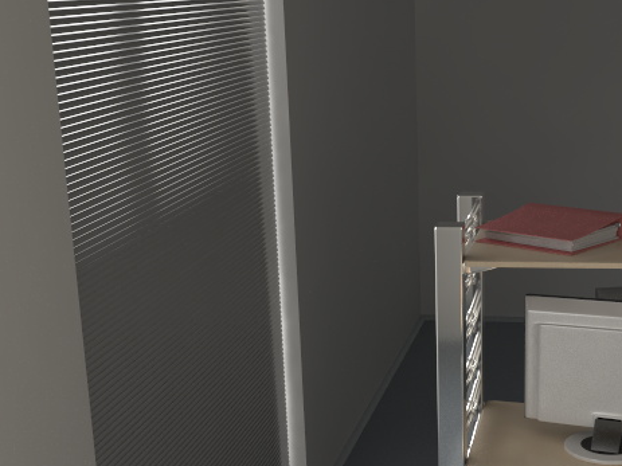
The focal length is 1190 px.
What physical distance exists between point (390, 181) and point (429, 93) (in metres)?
1.07

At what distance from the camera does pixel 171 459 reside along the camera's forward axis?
12.0 ft

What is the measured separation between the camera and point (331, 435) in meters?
5.46

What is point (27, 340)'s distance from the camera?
2609 mm

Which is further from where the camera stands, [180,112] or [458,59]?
[458,59]

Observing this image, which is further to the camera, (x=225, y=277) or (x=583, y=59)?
(x=583, y=59)

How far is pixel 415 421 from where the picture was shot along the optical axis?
20.1ft

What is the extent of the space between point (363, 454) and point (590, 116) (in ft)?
9.57

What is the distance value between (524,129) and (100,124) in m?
4.83

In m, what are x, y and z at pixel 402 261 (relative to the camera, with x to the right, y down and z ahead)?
(0.55, 0.17, 7.26)

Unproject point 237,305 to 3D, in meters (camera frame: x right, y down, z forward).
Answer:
(-0.27, 0.26, 4.30)

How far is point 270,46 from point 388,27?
220 cm

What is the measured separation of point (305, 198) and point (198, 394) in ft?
4.35

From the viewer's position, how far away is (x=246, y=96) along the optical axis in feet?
14.5

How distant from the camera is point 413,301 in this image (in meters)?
7.67

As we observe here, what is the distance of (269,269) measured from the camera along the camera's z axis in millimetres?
4710

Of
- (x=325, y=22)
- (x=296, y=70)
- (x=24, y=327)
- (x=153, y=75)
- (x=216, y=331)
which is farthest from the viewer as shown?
(x=325, y=22)

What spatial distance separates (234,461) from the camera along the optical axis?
14.0ft

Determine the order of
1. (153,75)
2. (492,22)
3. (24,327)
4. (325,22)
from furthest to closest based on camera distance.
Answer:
(492,22) → (325,22) → (153,75) → (24,327)

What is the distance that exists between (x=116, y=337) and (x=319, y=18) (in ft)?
7.71

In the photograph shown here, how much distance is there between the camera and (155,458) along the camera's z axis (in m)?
3.52

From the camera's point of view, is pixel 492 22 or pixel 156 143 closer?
pixel 156 143

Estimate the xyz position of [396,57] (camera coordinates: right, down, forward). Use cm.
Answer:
(50, -101, 701)
